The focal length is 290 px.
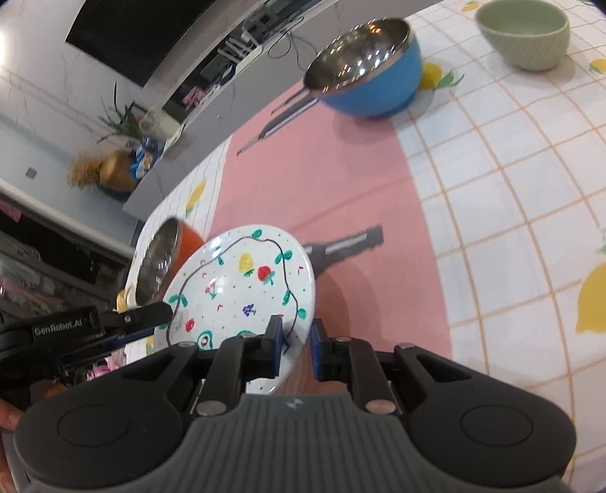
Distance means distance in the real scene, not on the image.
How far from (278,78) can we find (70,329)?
1415 millimetres

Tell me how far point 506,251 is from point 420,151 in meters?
0.112

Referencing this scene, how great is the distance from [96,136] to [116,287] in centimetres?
140.9

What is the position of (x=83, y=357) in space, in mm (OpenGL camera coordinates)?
(-133, -66, -128)

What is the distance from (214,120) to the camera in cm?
143.9

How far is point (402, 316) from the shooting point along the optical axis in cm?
17.2

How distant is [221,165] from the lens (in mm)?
483

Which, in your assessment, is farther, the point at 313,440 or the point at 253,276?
the point at 253,276

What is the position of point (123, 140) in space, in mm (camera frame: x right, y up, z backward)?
(-1311, 792, -1724)

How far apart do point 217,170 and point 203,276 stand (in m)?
0.331

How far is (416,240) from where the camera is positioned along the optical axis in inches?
7.39

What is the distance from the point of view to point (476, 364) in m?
0.128

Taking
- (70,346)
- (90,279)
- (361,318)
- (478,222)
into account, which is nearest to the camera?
(70,346)

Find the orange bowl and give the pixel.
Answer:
(167, 259)

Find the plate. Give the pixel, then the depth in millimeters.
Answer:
[240,290], 189 millimeters

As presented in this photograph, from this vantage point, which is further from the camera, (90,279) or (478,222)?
(90,279)

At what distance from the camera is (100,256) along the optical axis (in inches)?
88.95

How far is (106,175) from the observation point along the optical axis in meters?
1.725

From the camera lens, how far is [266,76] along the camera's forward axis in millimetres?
1228
